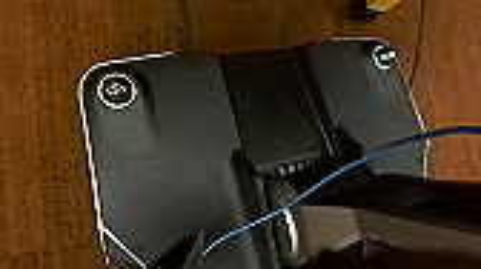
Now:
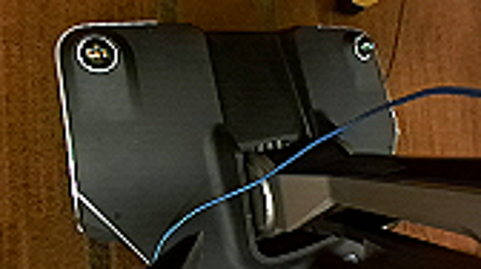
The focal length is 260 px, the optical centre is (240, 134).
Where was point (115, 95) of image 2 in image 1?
[135, 129]
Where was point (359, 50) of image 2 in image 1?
[379, 61]
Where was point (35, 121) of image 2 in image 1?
[64, 151]
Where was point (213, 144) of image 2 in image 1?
[232, 171]
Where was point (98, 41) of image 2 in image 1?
[117, 78]
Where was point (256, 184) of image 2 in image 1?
[278, 213]
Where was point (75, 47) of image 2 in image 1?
[95, 87]
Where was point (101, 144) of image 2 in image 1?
[123, 178]
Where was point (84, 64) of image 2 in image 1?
[105, 101]
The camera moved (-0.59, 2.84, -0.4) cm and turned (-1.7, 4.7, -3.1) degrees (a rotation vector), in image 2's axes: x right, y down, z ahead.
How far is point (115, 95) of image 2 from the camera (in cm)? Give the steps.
Match in image 1: (135, 129)
Lens distortion: small
Without the rotation = (135, 129) rotated by (1.7, -4.7, 3.1) degrees = (110, 114)
Parallax in y = 114 − 95 = 19 px
Pixels from centre = 114 − 134 = -20 px
Depth = (focal length × move down − pixels from centre × move ahead) ÷ parallax = (260 × 2.84 − (-20) × (-0.4)) ÷ 19 = (738.4 − 8) ÷ 19 = 730.4 ÷ 19 = 38.4 cm
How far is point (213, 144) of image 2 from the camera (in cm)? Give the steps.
Match in image 1: (232, 171)
Lens distortion: small
Without the rotation = (232, 171) rotated by (1.7, -4.7, 3.1) degrees = (209, 162)
Parallax in y = 162 − 144 = 18 px
Pixels from centre = 162 − 134 = 28 px
Depth = (focal length × move down − pixels from centre × move ahead) ÷ parallax = (260 × 2.84 − 28 × (-0.4)) ÷ 18 = (738.4 − (-11.2)) ÷ 18 = 749.6 ÷ 18 = 41.6 cm
